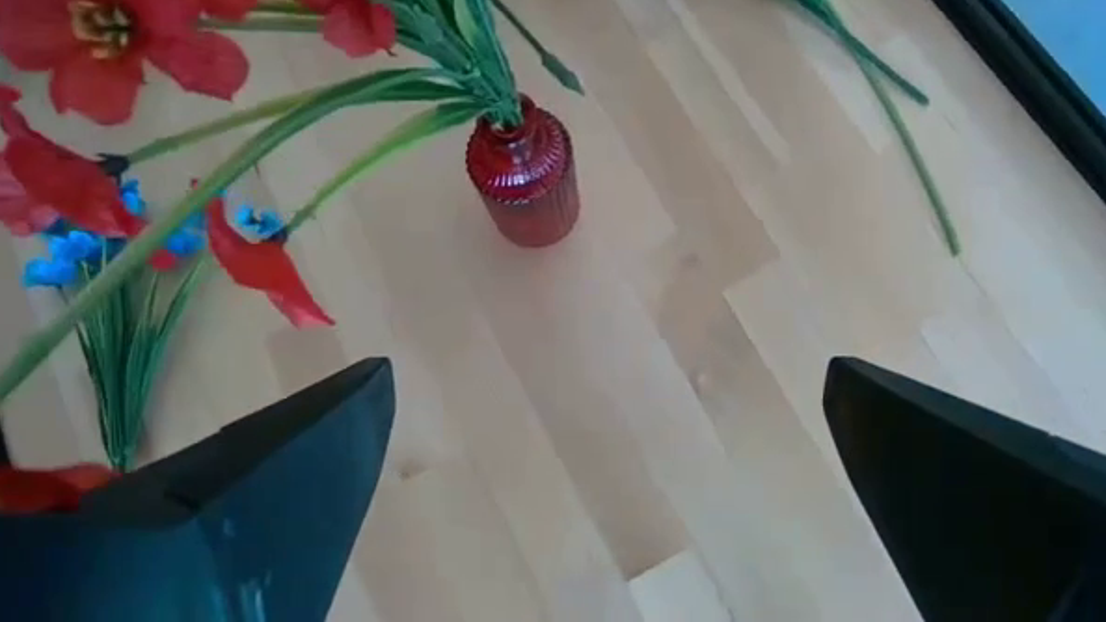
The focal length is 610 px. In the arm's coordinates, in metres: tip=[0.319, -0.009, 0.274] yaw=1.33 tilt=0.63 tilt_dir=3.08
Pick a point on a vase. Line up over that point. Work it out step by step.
Vase: at (522, 175)
Where the gripper would land: (628, 426)
Offset right in the picture ~ -0.048 m
Offset up in the picture ~ 0.120 m
Picture right, in the arm's axes = (cos(yaw), sin(yaw)) = (cos(1.33), sin(1.33)) = (0.238, 0.971)
Picture up, in the arm's axes = (-sin(yaw), cos(yaw)) = (-0.971, 0.238)
Move = offset right * picture right + offset up * picture up = -0.048 * (0.238, 0.971) + 0.120 * (-0.971, 0.238) = (-0.128, -0.018) m
New position = tip + move = (0.319, -0.009) + (-0.128, -0.018) = (0.191, -0.027) m
Length of the move = sqrt((-0.128)**2 + (-0.018)**2) = 0.129 m
Lined up before the move (within 0.02 m)? 0.129 >= 0.02, so no
